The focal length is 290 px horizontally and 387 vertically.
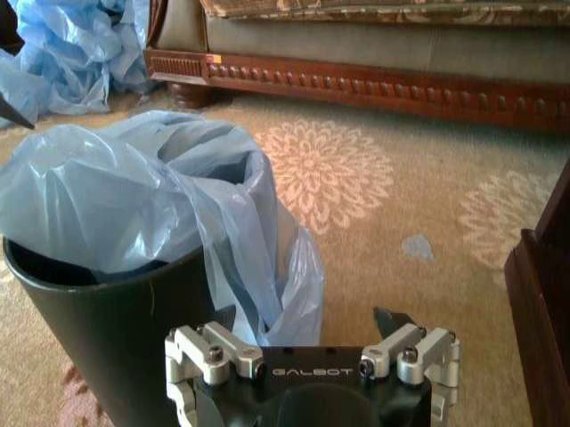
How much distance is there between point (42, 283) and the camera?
20.5 centimetres

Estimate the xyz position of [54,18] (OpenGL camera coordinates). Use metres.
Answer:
(-0.832, 0.536, -1.027)

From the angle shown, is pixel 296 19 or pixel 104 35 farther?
pixel 104 35

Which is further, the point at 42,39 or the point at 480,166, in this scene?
the point at 42,39

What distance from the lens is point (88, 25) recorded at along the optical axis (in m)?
1.076

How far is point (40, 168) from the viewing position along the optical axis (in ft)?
0.752

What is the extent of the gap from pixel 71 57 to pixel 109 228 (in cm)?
116.2

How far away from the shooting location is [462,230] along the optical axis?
609 mm

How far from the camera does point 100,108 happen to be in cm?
108.8

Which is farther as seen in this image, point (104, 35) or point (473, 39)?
point (104, 35)

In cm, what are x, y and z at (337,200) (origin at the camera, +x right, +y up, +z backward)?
(12.1, 3.2, -69.8)

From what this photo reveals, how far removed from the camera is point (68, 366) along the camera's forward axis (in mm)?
454

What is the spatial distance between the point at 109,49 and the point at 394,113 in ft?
3.500

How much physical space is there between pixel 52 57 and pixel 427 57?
127.5cm

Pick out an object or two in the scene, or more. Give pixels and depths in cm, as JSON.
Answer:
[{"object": "bin", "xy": [107, 324], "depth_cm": 20.8}, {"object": "bag", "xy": [134, 200], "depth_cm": 22.8}]

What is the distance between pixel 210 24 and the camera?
0.905 meters

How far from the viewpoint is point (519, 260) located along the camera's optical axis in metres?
0.487

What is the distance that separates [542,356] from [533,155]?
22.65 inches
